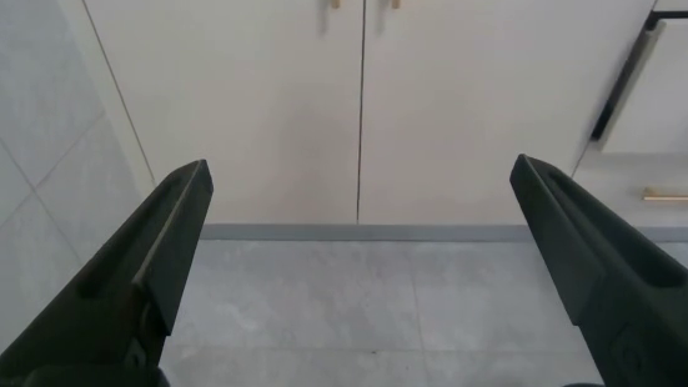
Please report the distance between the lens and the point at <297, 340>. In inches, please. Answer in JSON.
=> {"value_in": 33.3}
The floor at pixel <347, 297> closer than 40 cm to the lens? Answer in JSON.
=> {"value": false}
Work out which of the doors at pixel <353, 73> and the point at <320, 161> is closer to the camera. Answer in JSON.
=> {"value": "doors at pixel <353, 73>"}
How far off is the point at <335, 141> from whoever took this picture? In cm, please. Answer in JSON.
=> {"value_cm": 74.4}
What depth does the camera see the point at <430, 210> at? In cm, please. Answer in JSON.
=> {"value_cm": 87.3}
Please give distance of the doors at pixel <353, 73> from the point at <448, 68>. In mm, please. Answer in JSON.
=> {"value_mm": 149}
